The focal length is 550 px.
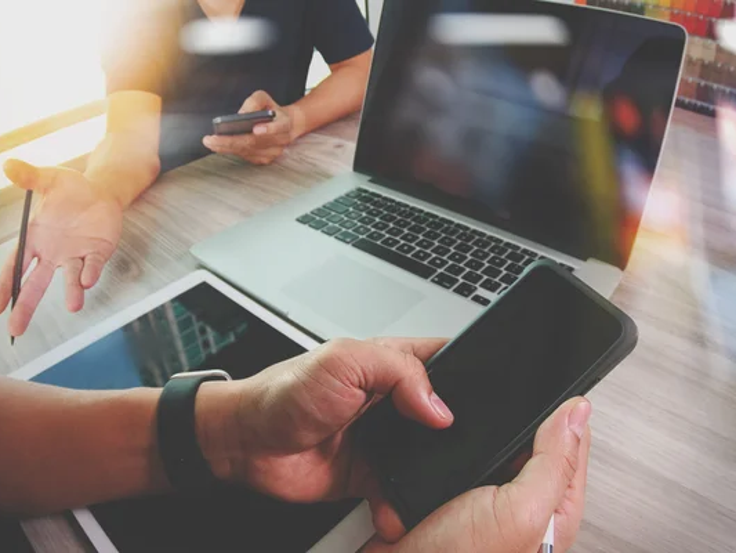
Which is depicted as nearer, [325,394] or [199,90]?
[325,394]

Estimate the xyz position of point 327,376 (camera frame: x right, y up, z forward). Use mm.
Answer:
(-31, -77, 422)

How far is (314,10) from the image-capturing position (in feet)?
3.83

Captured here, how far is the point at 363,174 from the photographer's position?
0.81m

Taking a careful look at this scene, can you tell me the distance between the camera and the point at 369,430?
1.46 feet

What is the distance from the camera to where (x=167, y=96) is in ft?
3.60

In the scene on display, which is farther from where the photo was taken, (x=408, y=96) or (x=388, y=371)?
(x=408, y=96)

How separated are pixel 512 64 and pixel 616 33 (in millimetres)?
118

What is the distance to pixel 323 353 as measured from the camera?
0.43m

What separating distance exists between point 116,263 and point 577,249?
557mm

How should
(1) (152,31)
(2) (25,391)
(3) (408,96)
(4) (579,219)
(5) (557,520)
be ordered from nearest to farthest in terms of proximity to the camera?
(5) (557,520) < (2) (25,391) < (4) (579,219) < (3) (408,96) < (1) (152,31)

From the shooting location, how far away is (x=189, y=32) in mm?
1057

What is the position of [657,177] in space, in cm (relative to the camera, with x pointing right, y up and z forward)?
(41, 14, 79)

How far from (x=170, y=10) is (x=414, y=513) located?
1016 mm

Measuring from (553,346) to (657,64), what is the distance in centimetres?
33

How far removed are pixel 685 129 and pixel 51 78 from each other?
974 mm

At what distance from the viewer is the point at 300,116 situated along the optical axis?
0.96m

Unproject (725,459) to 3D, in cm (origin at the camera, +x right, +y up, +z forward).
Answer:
(28, -15, 44)

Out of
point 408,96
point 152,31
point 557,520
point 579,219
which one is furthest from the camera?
point 152,31

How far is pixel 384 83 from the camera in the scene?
0.75m

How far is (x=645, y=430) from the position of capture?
466 mm

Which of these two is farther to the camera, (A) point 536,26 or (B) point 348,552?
(A) point 536,26

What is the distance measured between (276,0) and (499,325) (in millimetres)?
946
